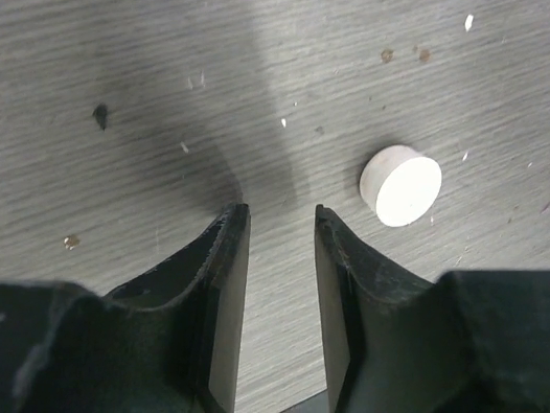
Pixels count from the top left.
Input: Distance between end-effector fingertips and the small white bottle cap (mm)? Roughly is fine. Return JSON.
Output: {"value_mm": 49}
